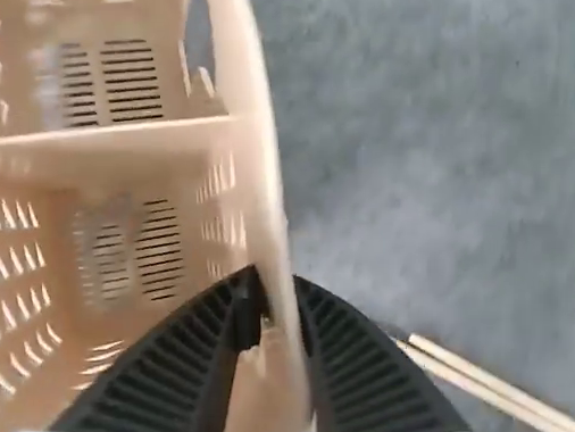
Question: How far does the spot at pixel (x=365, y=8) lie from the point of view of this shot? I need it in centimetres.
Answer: ~24.0 centimetres

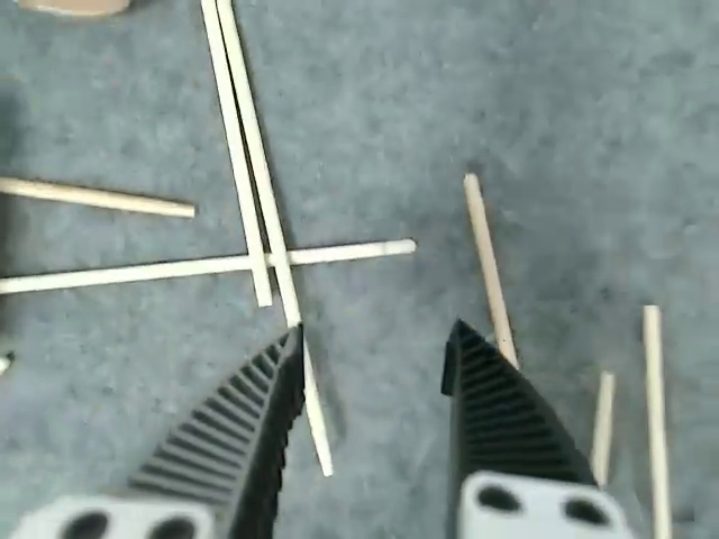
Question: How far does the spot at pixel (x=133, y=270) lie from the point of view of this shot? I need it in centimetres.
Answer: ~20.5 centimetres

